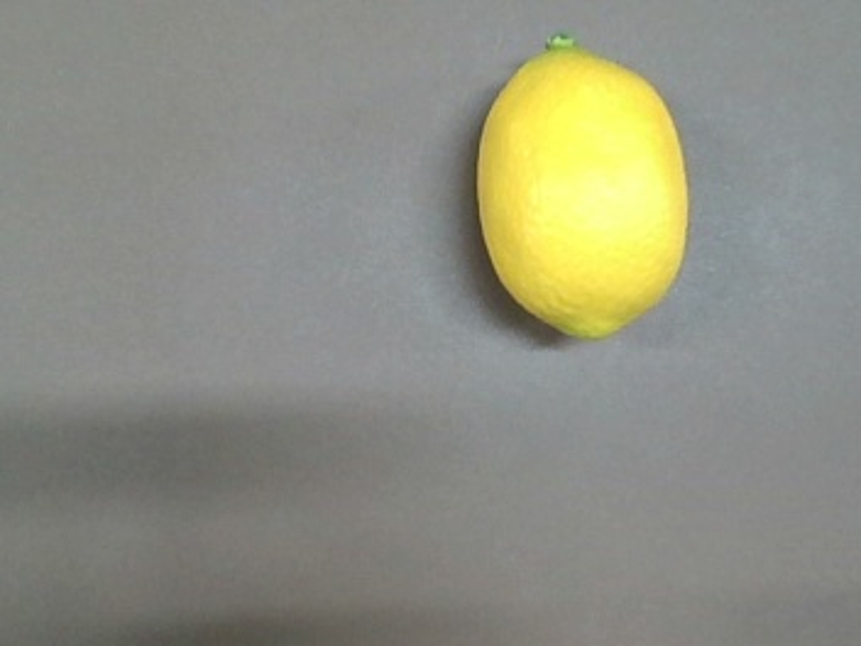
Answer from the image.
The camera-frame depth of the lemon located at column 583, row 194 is 24 centimetres.
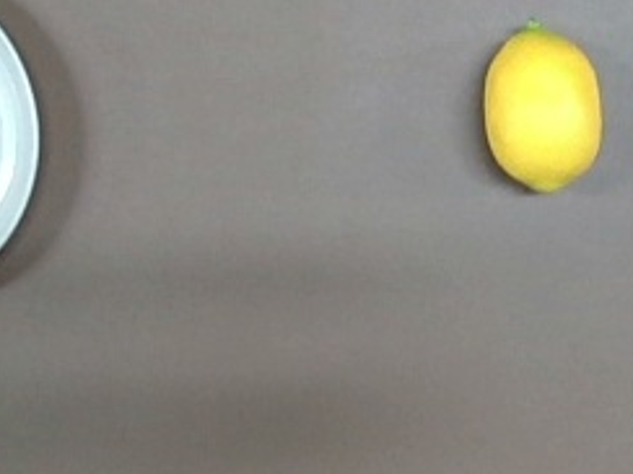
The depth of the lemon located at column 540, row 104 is 51 centimetres.
